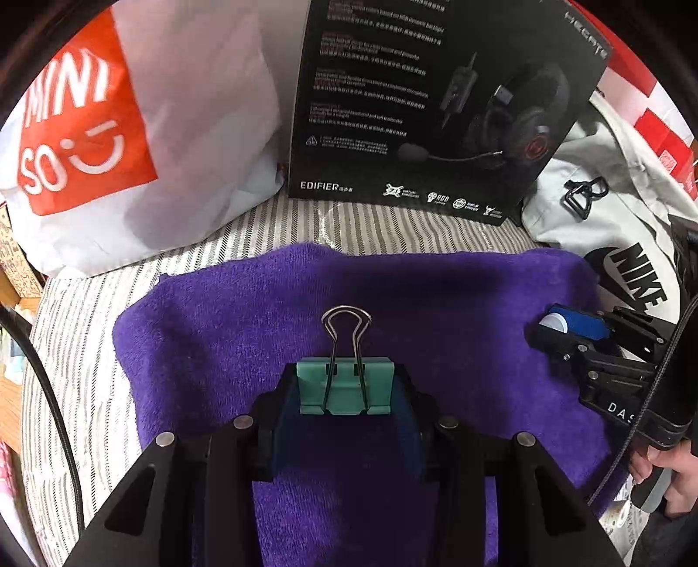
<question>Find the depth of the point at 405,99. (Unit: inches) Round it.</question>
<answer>5 inches</answer>
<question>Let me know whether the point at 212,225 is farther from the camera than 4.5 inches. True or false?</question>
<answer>True</answer>
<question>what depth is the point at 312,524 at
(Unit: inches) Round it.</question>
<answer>4 inches</answer>
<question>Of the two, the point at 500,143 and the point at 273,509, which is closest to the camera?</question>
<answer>The point at 273,509</answer>
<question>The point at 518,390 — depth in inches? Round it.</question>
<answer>6 inches</answer>
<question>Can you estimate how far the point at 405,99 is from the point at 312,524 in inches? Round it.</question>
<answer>9 inches</answer>
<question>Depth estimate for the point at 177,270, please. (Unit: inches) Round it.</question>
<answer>6 inches</answer>
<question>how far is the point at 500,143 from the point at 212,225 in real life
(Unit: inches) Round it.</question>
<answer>8 inches</answer>
